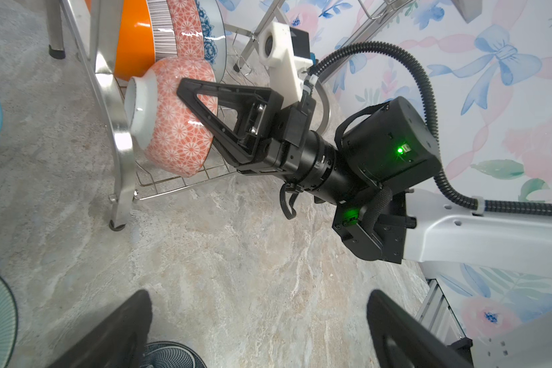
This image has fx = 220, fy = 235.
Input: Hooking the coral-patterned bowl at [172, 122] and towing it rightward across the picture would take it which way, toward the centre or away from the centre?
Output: toward the centre
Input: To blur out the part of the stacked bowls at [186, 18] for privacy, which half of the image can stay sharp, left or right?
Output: right
